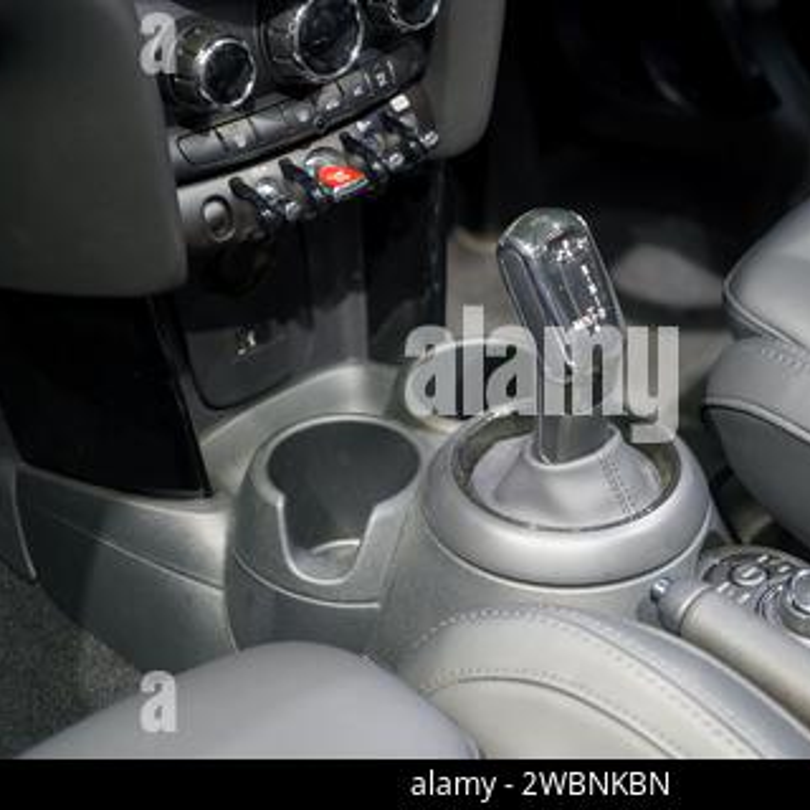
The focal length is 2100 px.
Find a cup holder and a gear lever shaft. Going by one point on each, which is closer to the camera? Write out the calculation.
Cup holder: at (322, 499), depth ≈ 118.2 cm
Gear lever shaft: at (565, 327), depth ≈ 96.3 cm
Depths: 96.3 < 118.2
Closer to the camera: gear lever shaft
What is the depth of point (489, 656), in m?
0.833
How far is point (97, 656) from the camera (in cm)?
124.2
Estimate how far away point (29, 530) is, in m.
1.246
